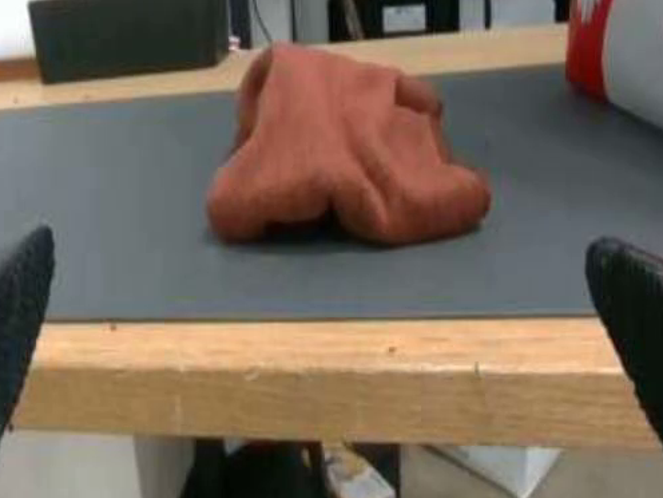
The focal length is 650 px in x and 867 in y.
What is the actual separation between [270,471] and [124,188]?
3.393ft

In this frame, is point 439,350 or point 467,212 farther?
point 467,212

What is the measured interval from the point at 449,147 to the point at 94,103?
41.4cm

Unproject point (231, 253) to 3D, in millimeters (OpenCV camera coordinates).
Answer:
(-48, 2, 307)

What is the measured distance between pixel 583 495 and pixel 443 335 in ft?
4.23

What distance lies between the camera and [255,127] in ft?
1.05

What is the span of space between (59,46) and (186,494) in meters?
0.78

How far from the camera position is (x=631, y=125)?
1.417ft

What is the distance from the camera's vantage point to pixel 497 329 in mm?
240

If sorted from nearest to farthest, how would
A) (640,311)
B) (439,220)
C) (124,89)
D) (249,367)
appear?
(640,311)
(249,367)
(439,220)
(124,89)

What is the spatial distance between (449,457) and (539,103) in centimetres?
108.3

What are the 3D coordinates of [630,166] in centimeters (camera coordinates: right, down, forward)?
(15.8, -3.3, 36.7)

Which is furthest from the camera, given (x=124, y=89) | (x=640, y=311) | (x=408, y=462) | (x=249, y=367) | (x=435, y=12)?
(x=435, y=12)

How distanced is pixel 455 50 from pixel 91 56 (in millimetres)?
450

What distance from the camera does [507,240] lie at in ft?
0.98

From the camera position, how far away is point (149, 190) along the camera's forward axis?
394mm

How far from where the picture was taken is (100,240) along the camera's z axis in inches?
13.02

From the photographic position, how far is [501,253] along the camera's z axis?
29.0 centimetres

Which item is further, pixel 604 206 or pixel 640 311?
pixel 604 206

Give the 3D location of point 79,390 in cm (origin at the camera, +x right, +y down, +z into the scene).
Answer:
(-9.5, 4.0, 23.7)

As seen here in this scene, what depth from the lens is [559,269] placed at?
0.27 m

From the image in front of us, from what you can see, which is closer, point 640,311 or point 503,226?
point 640,311

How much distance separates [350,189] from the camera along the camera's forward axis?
290 mm
